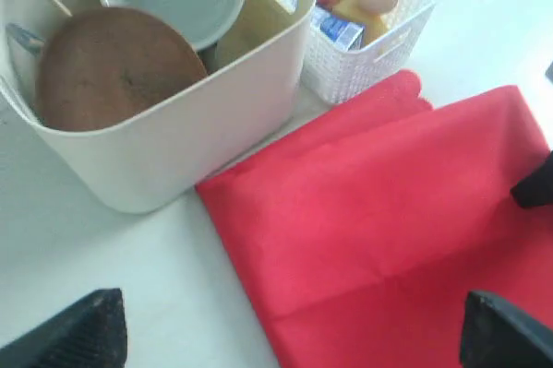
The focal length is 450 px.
Camera distance of the bin at (186,138)? Answer: 355 mm.
How far left/right must the TCP travel to sit in line with the bin at (186,138)? Answer: Left 86 mm.
